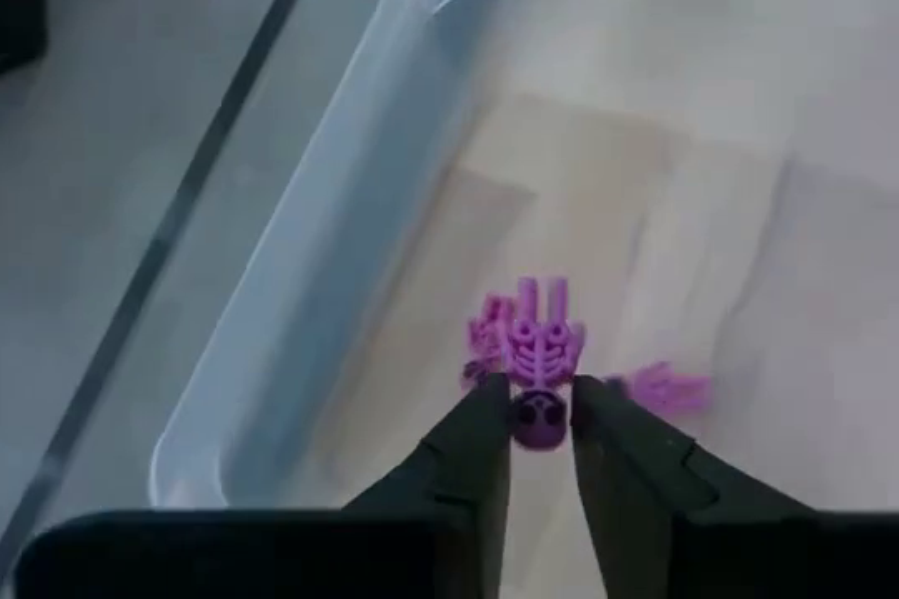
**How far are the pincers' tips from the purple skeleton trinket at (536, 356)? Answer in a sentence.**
The separation between the fingertips and the purple skeleton trinket at (536, 356) measures 0.9 cm.

